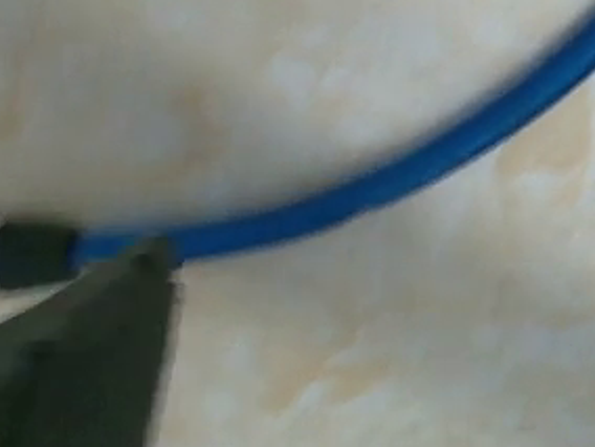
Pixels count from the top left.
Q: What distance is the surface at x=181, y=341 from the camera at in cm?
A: 32.8 cm
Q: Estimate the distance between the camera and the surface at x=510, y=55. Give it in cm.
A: 26.1 cm
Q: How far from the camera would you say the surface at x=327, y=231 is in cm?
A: 29.8 cm
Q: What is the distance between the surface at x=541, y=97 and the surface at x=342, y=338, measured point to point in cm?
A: 11.1 cm
